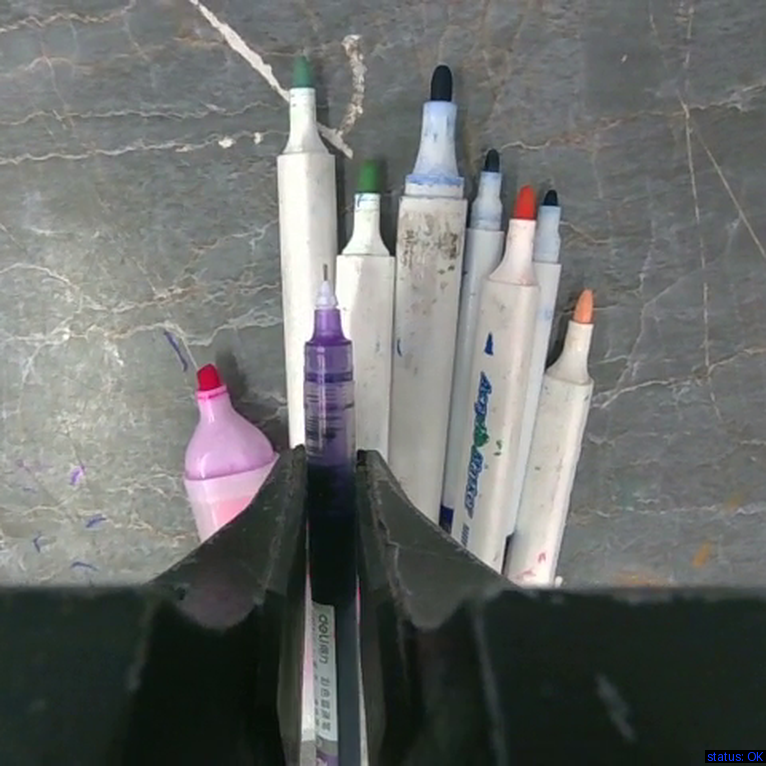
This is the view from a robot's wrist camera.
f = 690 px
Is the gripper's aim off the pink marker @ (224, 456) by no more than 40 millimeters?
yes
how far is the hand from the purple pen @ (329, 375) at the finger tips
approx. 35 millimeters
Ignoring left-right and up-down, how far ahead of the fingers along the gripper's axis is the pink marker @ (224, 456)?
approx. 7 millimeters
